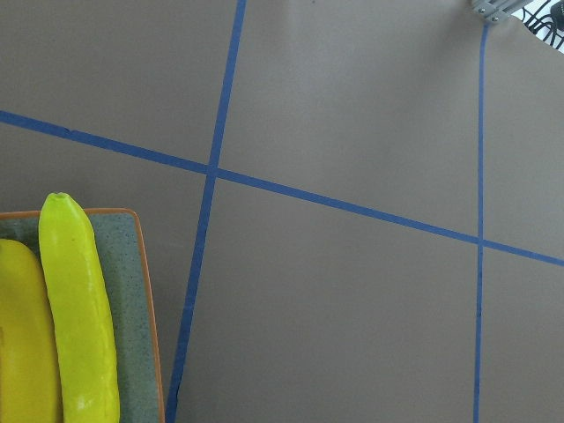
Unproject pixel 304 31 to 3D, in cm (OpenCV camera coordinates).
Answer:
(2.7, -22.2, 49.9)

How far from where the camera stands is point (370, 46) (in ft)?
1.78

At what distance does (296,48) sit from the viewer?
1.606 feet

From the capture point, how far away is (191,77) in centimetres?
42.6

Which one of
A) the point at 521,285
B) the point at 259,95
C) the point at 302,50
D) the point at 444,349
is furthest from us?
the point at 521,285

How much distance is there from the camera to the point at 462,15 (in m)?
0.64

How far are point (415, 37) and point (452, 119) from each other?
0.13 meters

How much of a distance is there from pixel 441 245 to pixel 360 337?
0.18 metres

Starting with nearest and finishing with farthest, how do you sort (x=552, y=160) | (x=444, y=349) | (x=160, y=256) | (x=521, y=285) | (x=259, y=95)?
(x=160, y=256) < (x=259, y=95) < (x=444, y=349) < (x=521, y=285) < (x=552, y=160)

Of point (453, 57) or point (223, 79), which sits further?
point (453, 57)

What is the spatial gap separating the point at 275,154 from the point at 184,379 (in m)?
0.25

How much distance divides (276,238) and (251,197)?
51mm

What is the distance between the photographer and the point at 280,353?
0.43 metres

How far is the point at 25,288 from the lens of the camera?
0.27 meters

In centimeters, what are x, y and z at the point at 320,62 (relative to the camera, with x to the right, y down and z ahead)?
(4.7, -18.6, 50.3)

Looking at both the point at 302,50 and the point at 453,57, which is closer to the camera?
the point at 302,50

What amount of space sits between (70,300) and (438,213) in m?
0.46

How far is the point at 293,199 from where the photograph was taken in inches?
18.10

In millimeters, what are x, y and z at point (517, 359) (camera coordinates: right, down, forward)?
(339, 210, 587)

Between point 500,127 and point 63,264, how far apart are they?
0.64 m

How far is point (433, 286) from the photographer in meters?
0.53

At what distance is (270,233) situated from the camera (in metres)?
0.44
